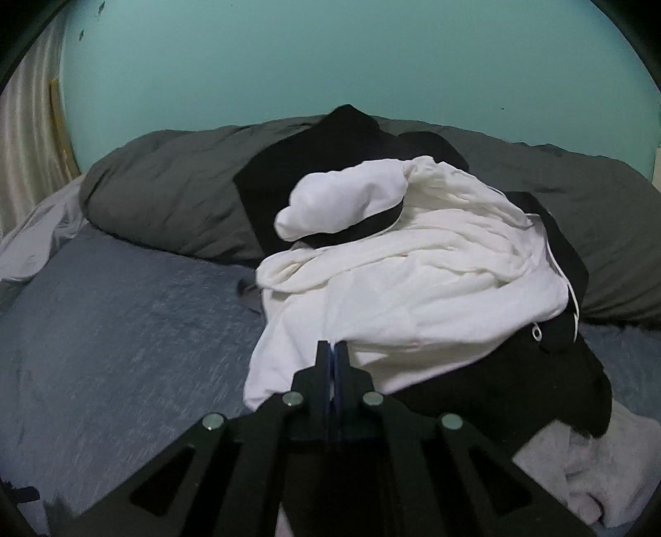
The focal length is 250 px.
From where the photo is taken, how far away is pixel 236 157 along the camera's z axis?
34.5cm

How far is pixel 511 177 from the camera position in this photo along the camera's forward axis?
0.25 m

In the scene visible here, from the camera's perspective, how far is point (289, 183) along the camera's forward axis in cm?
28.4

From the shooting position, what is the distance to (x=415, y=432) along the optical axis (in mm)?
62

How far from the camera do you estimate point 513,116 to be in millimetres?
367

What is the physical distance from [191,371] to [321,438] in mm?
225

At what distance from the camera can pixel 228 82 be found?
494 mm

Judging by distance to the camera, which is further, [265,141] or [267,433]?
[265,141]

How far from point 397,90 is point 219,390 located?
63.1cm

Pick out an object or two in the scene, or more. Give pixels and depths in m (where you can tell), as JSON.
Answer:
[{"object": "grey garment", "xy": [578, 466]}, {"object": "black garment", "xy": [495, 379]}, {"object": "white garment", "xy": [413, 281], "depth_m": 0.146}, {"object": "teal wall", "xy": [330, 62]}, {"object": "dark grey duvet roll", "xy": [165, 198], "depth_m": 0.356}]

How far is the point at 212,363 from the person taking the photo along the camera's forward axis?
0.24 meters

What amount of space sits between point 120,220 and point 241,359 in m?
0.47

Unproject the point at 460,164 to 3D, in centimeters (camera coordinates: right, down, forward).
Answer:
(16.3, -14.9, 26.1)

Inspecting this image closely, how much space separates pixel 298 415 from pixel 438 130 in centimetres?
40.4

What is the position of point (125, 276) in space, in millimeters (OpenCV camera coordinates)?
(-379, -13, 360)

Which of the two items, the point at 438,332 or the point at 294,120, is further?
the point at 294,120

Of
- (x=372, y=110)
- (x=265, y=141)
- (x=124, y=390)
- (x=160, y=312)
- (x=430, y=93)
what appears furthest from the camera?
(x=372, y=110)

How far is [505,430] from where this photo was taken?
0.385ft
